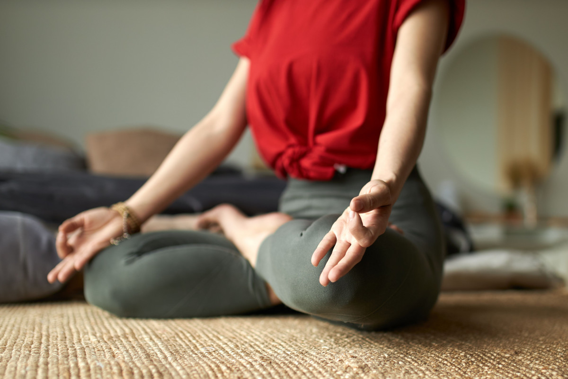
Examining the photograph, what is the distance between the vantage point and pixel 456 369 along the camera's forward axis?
49 centimetres

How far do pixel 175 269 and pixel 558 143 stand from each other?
143 inches

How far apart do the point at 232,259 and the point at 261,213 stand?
0.64m

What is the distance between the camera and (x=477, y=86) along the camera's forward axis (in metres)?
3.54

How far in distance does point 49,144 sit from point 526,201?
3.30 meters

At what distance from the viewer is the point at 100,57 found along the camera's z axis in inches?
125

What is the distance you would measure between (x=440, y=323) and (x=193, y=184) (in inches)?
22.0

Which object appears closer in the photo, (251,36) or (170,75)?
(251,36)

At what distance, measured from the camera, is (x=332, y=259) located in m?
0.47

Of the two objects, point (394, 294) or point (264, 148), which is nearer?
point (394, 294)

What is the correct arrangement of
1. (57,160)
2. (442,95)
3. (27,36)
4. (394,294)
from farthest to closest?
(442,95)
(27,36)
(57,160)
(394,294)

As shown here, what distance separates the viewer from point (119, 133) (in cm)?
236

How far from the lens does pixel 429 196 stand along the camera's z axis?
0.84 meters

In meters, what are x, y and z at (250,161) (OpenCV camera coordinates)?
(-0.25, -0.21, 3.43)

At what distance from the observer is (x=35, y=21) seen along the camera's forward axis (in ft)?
10.1

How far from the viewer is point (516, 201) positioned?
3514 millimetres

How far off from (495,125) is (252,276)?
3.23 meters

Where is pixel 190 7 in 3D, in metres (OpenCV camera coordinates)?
(-0.69, -1.34, 3.37)

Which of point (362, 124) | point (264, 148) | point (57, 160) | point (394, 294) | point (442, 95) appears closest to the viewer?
point (394, 294)

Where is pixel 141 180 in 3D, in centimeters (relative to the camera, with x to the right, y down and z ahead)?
(-46, -3, 148)

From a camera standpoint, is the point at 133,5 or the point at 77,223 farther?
the point at 133,5

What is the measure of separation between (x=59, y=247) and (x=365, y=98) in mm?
617

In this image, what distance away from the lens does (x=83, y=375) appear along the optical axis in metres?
0.44
